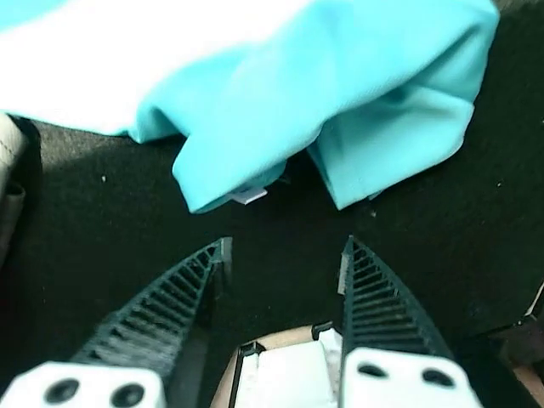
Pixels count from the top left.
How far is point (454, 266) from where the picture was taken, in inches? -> Estimated at 9.3 in.
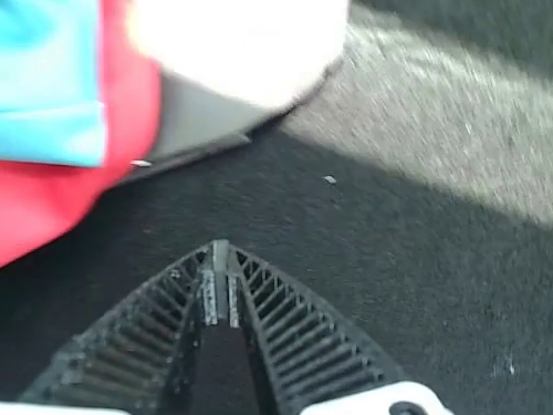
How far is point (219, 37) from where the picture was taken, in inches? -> Estimated at 7.6 in.
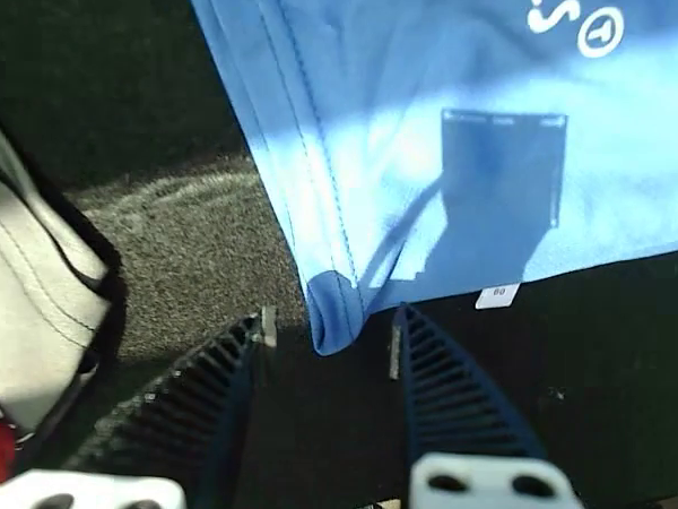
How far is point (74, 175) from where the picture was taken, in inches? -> Estimated at 6.0 in.
